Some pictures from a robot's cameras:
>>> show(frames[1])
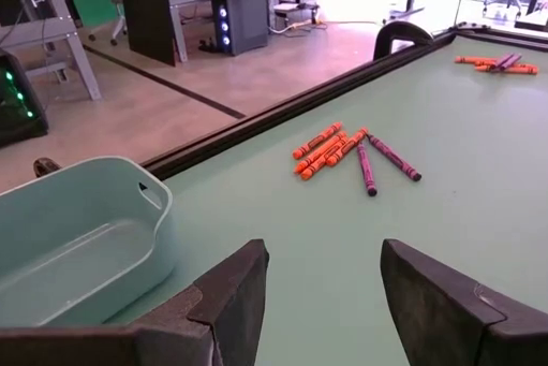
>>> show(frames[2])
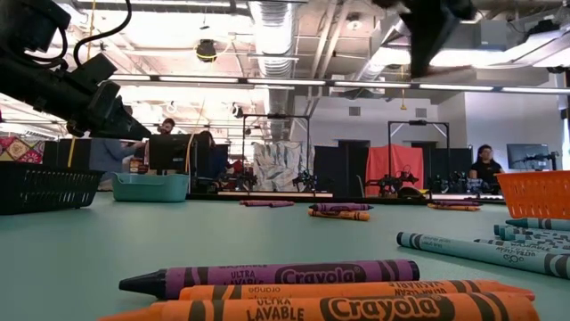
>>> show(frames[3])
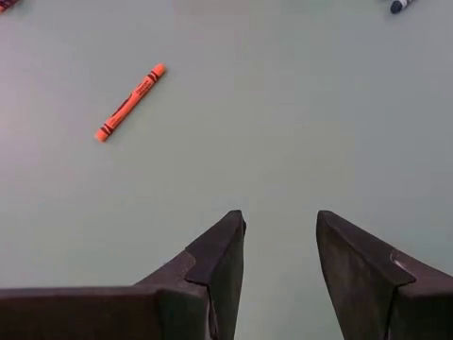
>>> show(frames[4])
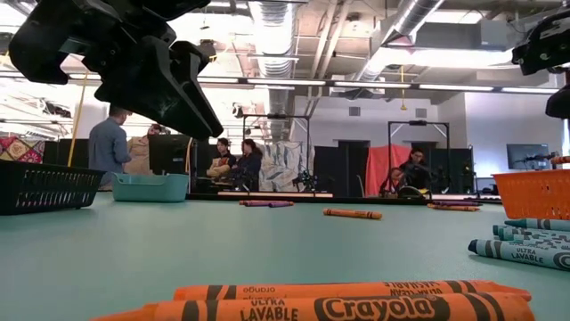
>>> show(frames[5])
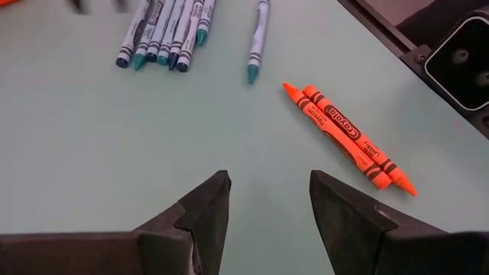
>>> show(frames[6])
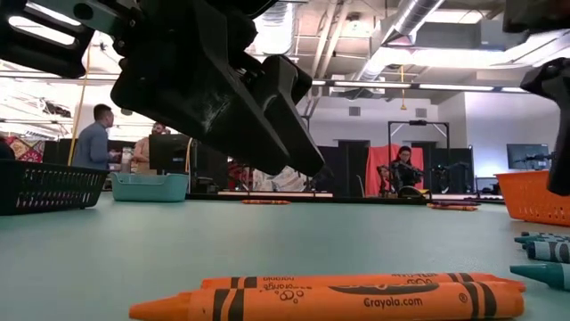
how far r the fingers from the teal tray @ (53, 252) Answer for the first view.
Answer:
approx. 253 millimeters
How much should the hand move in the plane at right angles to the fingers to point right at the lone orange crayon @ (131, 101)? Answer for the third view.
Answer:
114 millimeters left, then 24 millimeters up
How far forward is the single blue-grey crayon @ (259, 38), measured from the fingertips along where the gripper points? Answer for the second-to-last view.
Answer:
approx. 119 millimeters
